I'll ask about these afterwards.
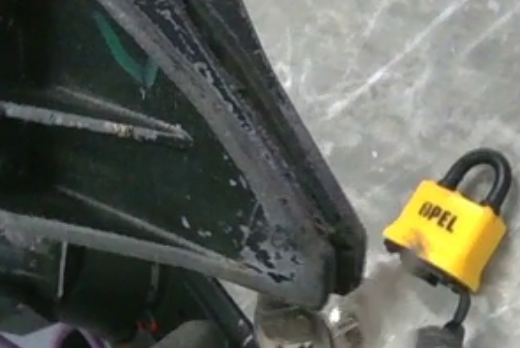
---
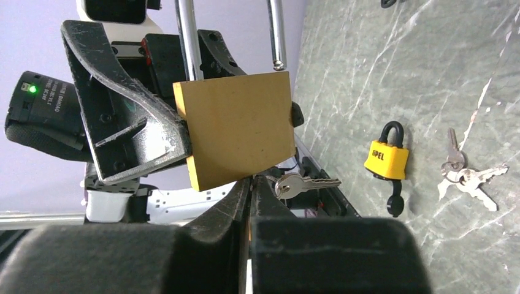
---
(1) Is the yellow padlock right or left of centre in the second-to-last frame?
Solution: right
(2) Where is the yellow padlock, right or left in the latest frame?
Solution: right
